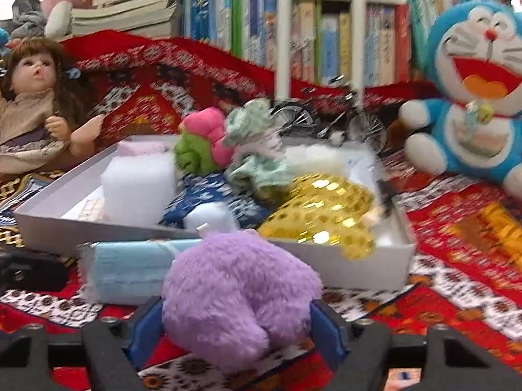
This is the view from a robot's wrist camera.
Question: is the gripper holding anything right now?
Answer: yes, it has a fluffy purple plush thing between its fingers.

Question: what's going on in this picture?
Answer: a gripper is in front of an open box of assorted items on a patterned cloth, with a doll, a big plush toy, a small model bicycle and a row of books behind it.

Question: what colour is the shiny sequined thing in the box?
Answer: gold

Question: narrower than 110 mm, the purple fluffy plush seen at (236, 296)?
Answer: yep

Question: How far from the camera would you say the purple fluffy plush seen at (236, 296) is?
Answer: Roughly 134 mm.

